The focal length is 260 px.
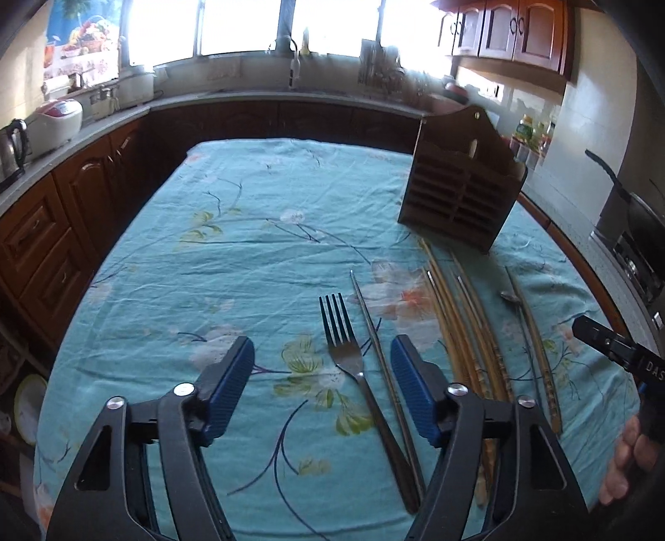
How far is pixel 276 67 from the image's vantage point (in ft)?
4.059

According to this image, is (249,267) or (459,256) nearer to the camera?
(249,267)

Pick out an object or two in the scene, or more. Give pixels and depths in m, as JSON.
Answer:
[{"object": "fork", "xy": [353, 366], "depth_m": 0.176}, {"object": "metal chopstick", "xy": [382, 354], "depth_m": 0.186}, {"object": "teal tablecloth", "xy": [233, 249], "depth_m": 0.249}, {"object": "wooden utensil holder", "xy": [461, 203], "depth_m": 0.278}]

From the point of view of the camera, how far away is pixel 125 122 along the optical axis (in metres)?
0.762

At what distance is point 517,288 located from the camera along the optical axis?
0.258m

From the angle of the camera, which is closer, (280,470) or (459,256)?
(280,470)

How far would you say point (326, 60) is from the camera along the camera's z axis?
121.9cm

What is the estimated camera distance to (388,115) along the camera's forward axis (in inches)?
41.60

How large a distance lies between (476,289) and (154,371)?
316mm

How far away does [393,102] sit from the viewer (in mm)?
1220

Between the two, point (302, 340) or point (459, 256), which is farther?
point (459, 256)

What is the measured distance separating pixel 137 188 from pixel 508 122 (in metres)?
2.036

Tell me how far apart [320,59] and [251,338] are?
5.727 feet

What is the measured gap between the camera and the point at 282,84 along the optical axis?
4.317 feet

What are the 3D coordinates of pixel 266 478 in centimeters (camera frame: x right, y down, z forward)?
(-3.2, 12.1, 11.3)

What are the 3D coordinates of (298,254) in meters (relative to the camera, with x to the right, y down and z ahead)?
(-0.022, -0.019, 0.256)

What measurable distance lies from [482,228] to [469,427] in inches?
12.09

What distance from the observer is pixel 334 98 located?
1013 millimetres
